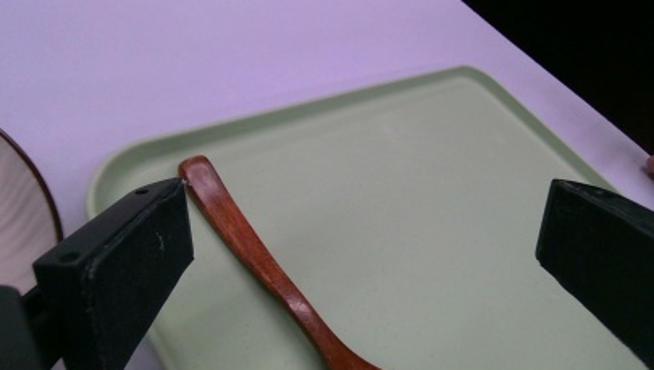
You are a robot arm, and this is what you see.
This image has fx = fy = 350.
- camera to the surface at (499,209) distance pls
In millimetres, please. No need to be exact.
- 254 millimeters
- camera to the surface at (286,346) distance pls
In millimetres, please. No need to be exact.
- 140 millimeters
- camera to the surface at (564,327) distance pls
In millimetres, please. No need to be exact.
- 208 millimeters
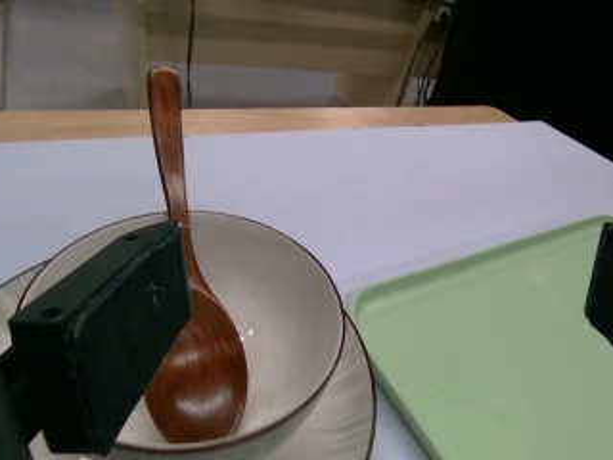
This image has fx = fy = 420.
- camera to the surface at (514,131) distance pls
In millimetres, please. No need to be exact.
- 610 millimeters
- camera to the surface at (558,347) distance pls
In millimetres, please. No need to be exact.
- 275 millimeters
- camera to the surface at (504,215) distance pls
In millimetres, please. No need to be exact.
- 411 millimeters
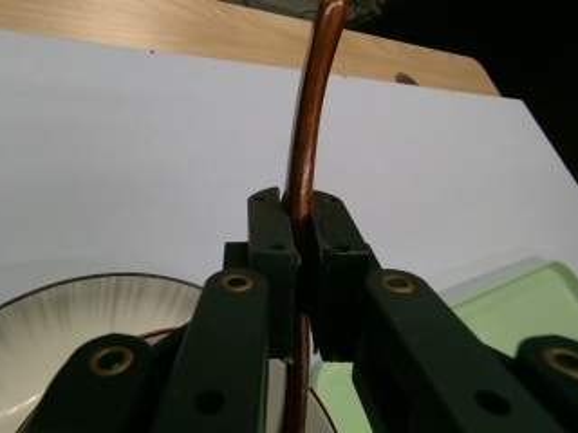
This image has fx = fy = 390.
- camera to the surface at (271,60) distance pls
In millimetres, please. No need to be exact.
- 385 millimeters
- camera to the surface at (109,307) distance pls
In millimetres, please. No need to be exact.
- 162 millimeters
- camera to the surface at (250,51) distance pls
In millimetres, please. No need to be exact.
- 373 millimeters
